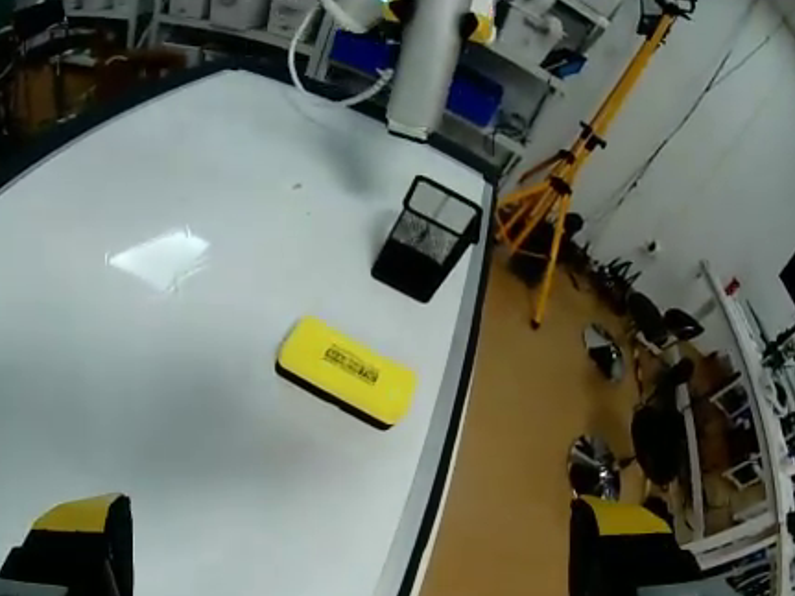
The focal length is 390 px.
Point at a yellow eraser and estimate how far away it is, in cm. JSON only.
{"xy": [323, 362], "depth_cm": 30.7}
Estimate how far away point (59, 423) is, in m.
0.227
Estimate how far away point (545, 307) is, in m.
1.871
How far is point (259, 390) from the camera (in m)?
0.300
